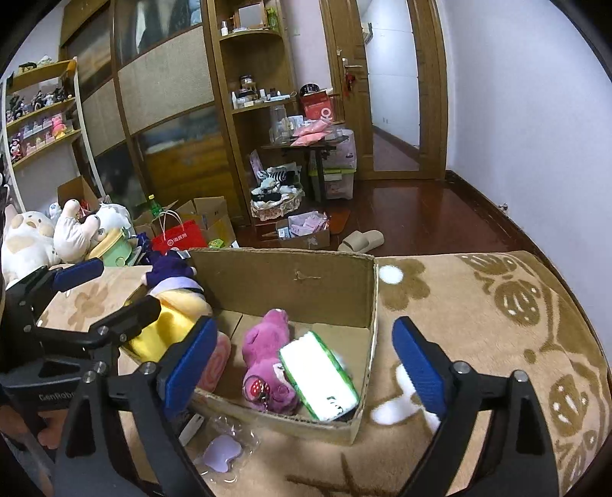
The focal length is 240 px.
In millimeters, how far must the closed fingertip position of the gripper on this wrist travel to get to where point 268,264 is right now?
121

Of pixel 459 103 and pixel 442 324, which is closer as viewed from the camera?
pixel 442 324

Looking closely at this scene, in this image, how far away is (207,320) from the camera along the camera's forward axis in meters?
0.100

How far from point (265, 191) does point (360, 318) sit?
1089mm

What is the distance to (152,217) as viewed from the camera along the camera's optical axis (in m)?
1.078

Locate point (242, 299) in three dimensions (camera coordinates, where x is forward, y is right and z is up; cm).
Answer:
(28.9, -8.0, -5.8)

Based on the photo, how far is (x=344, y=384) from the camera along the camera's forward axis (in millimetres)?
116

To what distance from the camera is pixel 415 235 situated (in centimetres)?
119.9

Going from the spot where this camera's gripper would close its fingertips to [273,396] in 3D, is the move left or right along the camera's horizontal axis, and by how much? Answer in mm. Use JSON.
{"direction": "left", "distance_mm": 27}

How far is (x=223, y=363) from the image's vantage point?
0.240 m

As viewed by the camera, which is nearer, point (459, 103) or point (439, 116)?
point (459, 103)

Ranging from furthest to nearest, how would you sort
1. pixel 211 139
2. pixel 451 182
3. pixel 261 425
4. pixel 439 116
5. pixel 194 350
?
pixel 451 182 > pixel 439 116 > pixel 211 139 > pixel 261 425 > pixel 194 350

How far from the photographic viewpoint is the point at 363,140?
1622 millimetres

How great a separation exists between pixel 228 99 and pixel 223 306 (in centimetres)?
110.8

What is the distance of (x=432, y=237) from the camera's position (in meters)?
1.168

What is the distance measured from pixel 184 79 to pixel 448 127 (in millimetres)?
1907

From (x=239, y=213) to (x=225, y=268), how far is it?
1.215 metres

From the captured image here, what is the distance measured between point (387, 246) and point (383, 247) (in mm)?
26

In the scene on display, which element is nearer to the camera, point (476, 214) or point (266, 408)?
point (266, 408)

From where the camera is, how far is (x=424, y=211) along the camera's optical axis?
1.391 metres

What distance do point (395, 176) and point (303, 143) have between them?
45.20 inches

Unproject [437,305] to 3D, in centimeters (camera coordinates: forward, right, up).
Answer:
(26.6, 17.0, -6.7)

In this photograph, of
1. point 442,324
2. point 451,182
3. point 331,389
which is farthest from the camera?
point 451,182

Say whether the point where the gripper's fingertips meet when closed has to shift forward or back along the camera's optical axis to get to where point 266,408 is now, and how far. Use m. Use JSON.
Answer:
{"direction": "forward", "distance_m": 0.031}

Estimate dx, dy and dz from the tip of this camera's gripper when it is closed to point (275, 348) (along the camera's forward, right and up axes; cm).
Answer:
(7.1, -2.8, -4.9)

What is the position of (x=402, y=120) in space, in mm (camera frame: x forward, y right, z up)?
(1533, 764, 1054)

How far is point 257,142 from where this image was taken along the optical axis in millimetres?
1320
